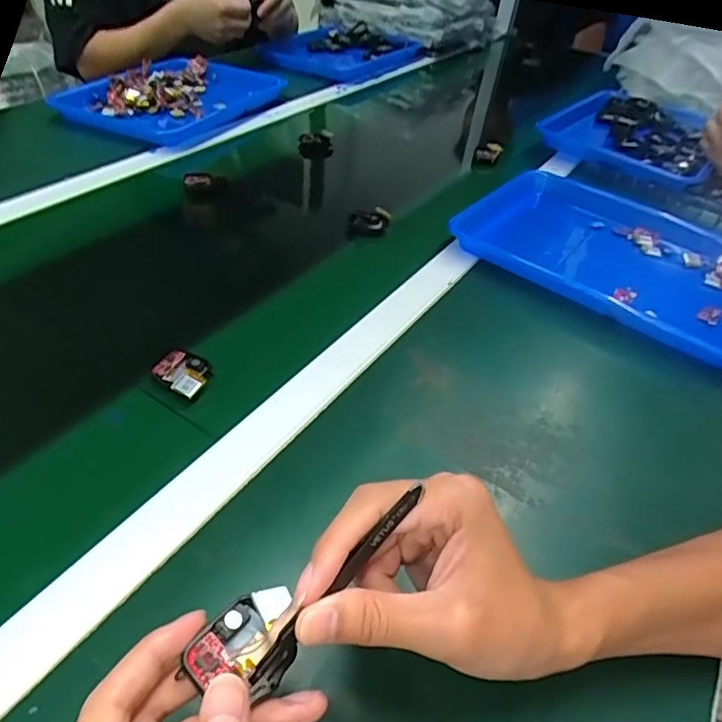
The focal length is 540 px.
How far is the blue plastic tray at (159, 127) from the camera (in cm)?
89.6
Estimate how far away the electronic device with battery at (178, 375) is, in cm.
44.3
